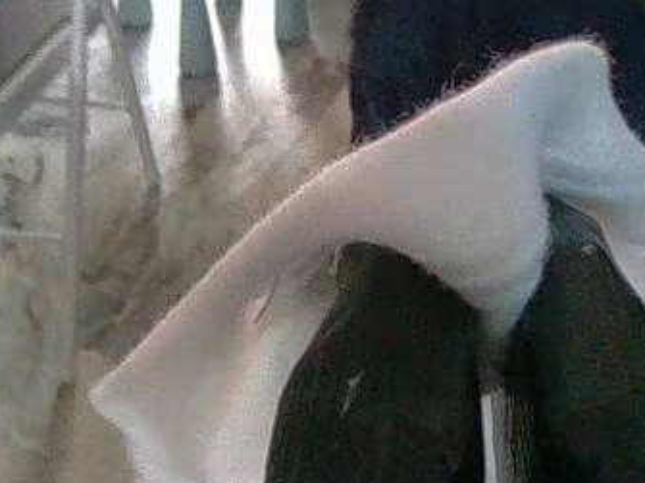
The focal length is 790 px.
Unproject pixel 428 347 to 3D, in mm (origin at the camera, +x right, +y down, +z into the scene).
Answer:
(8, 8, 61)

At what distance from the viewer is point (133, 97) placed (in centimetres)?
116.7

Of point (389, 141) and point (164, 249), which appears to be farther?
point (164, 249)

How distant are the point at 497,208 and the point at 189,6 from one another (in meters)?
1.486

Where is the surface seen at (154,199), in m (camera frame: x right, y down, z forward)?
(-0.263, -0.070, 1.281)

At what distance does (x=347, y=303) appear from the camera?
0.064m

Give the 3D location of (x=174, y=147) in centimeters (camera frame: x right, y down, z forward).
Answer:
(-25.3, -16.6, 138.2)

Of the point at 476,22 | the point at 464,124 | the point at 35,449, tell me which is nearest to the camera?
the point at 464,124

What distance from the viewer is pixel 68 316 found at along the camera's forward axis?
101.3 cm

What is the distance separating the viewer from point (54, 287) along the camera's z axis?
114.5 centimetres

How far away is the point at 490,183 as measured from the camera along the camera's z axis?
6.3 cm

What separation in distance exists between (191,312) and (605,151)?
5.4 centimetres

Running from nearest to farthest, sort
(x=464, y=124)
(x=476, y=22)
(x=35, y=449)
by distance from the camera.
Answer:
(x=464, y=124)
(x=476, y=22)
(x=35, y=449)

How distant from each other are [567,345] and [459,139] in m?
0.018

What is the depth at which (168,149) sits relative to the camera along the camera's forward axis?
137.7 centimetres

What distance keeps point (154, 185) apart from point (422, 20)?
808 mm

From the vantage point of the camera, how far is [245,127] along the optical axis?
142.4cm

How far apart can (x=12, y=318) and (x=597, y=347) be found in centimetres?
113.4

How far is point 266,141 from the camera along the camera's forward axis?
1.397 meters

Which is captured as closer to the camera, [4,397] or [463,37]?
[463,37]

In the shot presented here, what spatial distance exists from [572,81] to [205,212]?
3.958 ft

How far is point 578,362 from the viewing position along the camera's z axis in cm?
5.9
